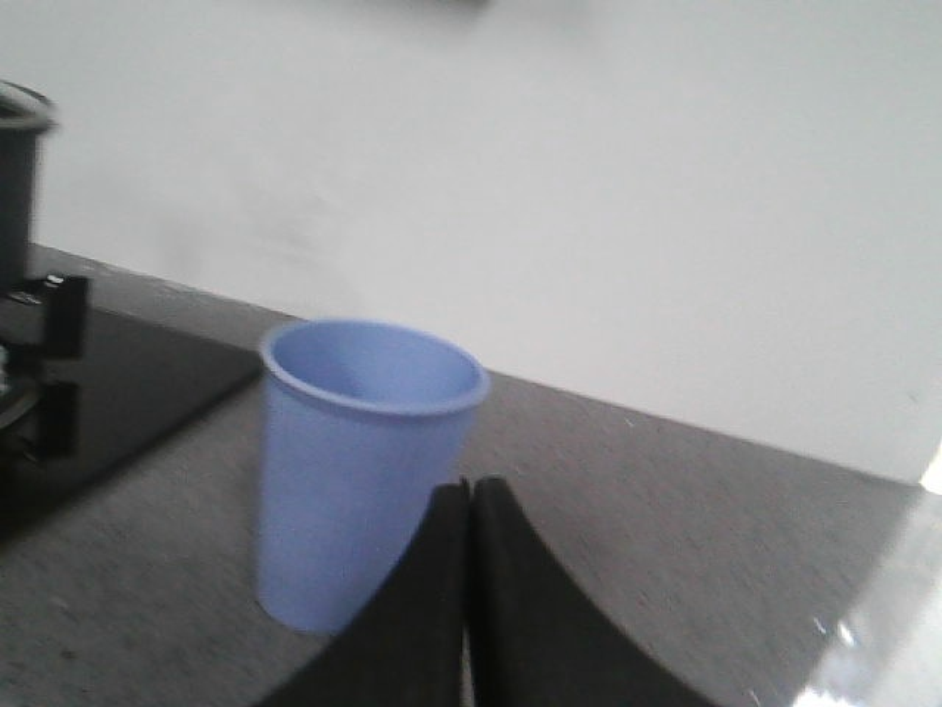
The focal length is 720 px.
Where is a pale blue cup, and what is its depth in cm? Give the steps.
Pixel: (384, 442)
Endpoints: (260, 475), (453, 478)
Size in pixels = √((453 - 260)² + (478 - 475)²) = 193 px
Real size ≈ 7.0 cm
Depth = focal length · real size / size in pixels = 720 · 7.0 / 193 = 26.1 cm
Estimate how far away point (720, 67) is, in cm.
46.4
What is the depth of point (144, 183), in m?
0.564
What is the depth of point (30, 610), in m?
0.252
